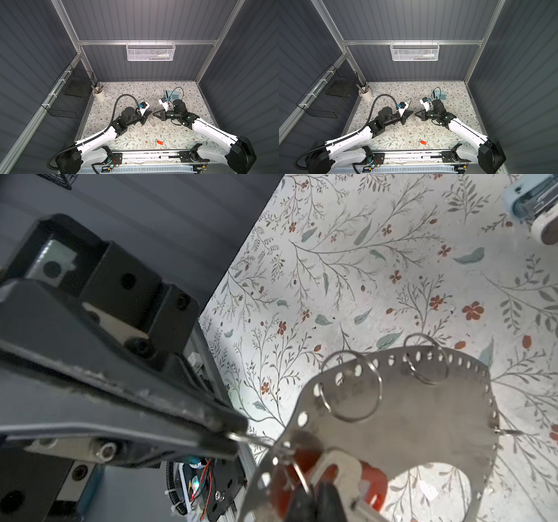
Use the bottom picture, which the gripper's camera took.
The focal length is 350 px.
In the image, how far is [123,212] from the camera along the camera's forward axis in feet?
2.005

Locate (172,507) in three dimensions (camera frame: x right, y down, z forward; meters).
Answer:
(-0.144, 0.205, 0.535)

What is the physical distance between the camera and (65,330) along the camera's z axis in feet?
0.347

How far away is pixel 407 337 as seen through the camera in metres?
0.315

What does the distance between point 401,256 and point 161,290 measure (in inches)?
10.63

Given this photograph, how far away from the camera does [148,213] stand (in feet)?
2.045

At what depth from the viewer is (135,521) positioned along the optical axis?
2.061 ft

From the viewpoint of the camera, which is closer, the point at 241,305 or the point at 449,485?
the point at 449,485

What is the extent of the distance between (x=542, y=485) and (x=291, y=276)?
36.5 cm

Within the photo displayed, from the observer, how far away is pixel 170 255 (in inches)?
26.53

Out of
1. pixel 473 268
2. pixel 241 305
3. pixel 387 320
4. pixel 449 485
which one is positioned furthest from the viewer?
pixel 241 305

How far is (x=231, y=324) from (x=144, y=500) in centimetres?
30.4

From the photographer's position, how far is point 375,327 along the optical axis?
0.350 metres

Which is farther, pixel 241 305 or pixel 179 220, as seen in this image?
pixel 179 220

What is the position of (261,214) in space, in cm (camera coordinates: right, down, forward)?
(-3.5, -26.0, 68.9)

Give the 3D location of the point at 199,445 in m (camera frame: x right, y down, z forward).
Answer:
(-0.018, 0.021, 0.089)

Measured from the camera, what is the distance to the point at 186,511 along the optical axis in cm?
51.9

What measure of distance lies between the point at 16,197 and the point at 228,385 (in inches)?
16.44

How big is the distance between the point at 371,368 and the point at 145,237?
631 millimetres

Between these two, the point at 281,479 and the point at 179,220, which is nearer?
the point at 281,479

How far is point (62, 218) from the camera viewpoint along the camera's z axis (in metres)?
0.137

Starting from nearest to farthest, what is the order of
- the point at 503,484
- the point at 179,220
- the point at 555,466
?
the point at 555,466, the point at 503,484, the point at 179,220

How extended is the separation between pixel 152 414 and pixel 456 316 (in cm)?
26.9
